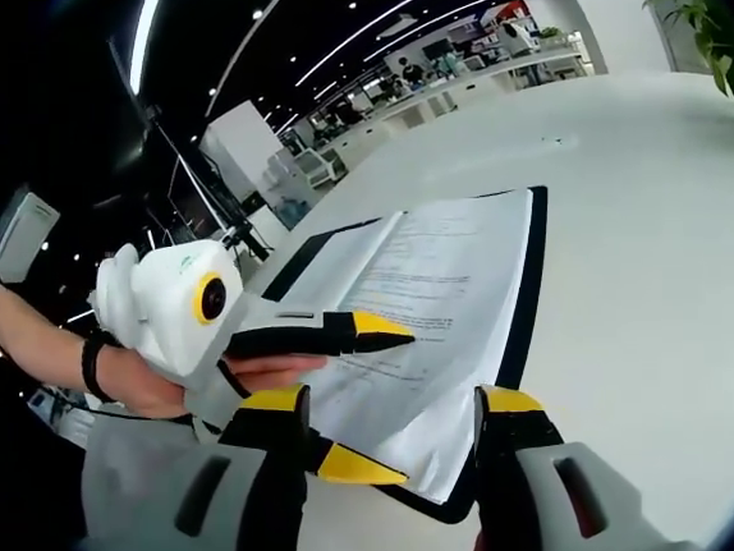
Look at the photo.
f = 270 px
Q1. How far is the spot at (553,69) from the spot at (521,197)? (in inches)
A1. 164.0 in.

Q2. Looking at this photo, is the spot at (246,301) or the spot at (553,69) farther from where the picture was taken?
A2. The spot at (553,69).

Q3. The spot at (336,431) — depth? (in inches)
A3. 6.8 in.

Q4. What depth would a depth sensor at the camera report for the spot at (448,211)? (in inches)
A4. 12.0 in.

